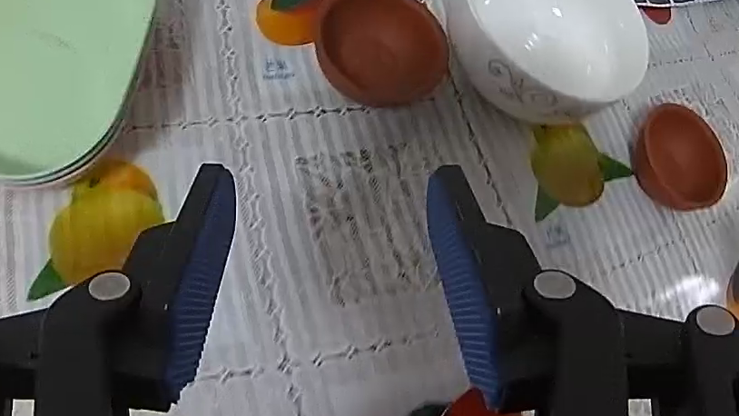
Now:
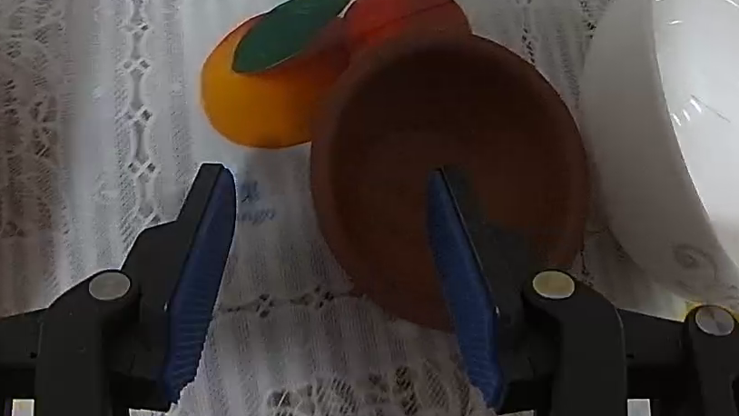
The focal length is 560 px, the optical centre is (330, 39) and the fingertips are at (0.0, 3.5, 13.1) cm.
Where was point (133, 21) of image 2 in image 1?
out of view
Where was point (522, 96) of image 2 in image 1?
[415, 18]
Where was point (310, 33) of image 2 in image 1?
out of view
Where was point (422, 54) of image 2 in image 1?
out of view
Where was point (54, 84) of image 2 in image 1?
[179, 16]
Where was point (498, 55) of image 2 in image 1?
out of view
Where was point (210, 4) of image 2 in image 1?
out of view
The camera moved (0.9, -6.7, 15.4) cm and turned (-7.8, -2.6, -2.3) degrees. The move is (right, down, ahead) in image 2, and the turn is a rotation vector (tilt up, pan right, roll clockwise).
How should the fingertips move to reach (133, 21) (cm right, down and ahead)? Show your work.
Match in image 1: out of view, so can't triangulate
Depth by eye: about 15.3 cm
Right of the camera: about -5.6 cm
Down from the camera: about -0.5 cm
Offset = (right, down, depth) - fingertips = (-5.6, -0.5, 15.3) - (0.0, 3.5, 13.1) = (-5.6, -4.0, 2.2) cm
Would closing now pinch that exact spot? no
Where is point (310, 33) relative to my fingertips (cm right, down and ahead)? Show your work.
Match in image 1: out of view, so can't triangulate
Depth by eye: about 16.1 cm
Right of the camera = (x - centre x) * depth / focal length = (310 - 330) * 16.1 / 560 = -0.6 cm
Down from the camera = (y - centre y) * depth / focal length = (33 - 39) * 16.1 / 560 = -0.2 cm
Offset = (right, down, depth) - fingertips = (-0.6, -0.2, 16.1) - (0.0, 3.5, 13.1) = (-0.6, -3.7, 3.0) cm
Would closing now pinch that exact spot? no
